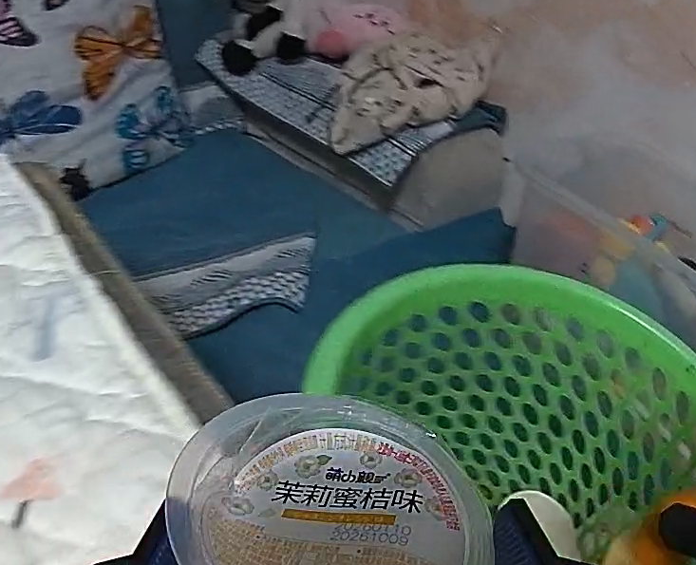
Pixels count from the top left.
1. Based on this photo, what's the distance between the spot at x=560, y=451 and the spot at x=232, y=440, in centimeters?
around 35.4 cm
2. Which is farther from the spot the photo was taken from, the spot at x=21, y=492 or the spot at x=540, y=259?
the spot at x=540, y=259
3. What's the camera's distance to the spot at x=40, y=425, in centimeters?
around 23.4 cm
4. What's the distance to the spot at x=232, y=440 from the camera position, in centimeters?
around 12.1 cm
5. How far into the scene is the spot at x=28, y=281, counting from the camera, in centimeters?
around 31.7 cm
6. what's the real distance the spot at x=442, y=256 to the spot at x=540, y=259
Use centimeters.
around 25.0 cm
7. Say whether the spot at x=442, y=256 sits closer to the lens than the spot at x=560, y=451 does. Write 1 for yes and 0 for no.
0
8. Based on this photo, what's the distance between the spot at x=28, y=281 and the spot at x=21, y=492, in centimeters?
around 15.4 cm
